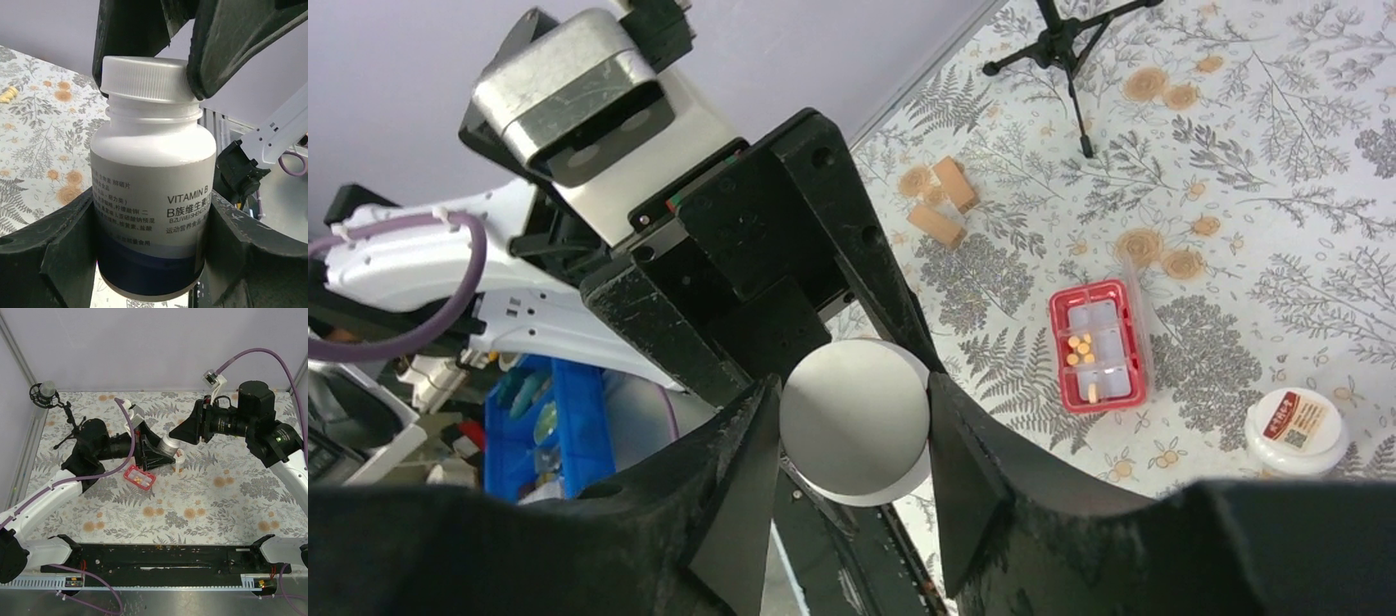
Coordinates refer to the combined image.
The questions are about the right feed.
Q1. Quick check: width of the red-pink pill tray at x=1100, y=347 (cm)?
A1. 6.6 centimetres

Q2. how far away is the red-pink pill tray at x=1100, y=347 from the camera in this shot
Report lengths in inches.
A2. 19.2 inches

